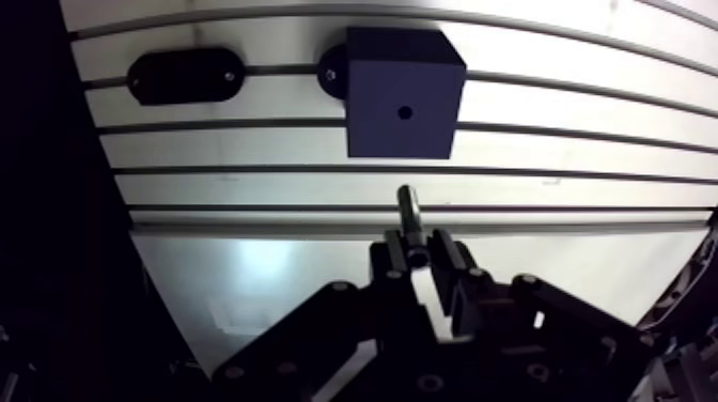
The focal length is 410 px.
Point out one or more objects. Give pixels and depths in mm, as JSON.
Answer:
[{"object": "black oval holder", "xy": [185, 76], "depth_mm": 297}, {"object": "dark block", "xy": [404, 76], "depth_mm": 246}, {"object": "bolt", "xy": [408, 209], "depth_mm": 188}, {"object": "desk", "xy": [598, 241], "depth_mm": 440}]

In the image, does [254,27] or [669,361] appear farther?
[669,361]

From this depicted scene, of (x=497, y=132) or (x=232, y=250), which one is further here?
(x=232, y=250)

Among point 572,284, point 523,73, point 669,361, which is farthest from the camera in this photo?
point 669,361

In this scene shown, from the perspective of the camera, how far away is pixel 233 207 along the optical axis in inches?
16.39

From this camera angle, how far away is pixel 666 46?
0.279 m

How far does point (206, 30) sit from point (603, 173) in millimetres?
421

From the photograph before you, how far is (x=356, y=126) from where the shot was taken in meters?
0.270

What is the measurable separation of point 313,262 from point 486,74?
26.8cm

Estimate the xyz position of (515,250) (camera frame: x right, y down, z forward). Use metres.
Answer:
(0.201, 0.053, 0.448)

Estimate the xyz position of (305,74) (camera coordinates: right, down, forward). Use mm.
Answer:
(-31, -105, 318)

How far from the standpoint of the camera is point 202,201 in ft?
1.330

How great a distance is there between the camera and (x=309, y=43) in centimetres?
30.0

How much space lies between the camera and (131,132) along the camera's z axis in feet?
1.143

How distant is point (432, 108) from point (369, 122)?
4.3 centimetres

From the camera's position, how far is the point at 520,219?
1.412 ft

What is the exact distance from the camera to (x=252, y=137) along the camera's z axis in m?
0.357

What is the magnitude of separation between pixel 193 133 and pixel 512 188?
31.7 centimetres
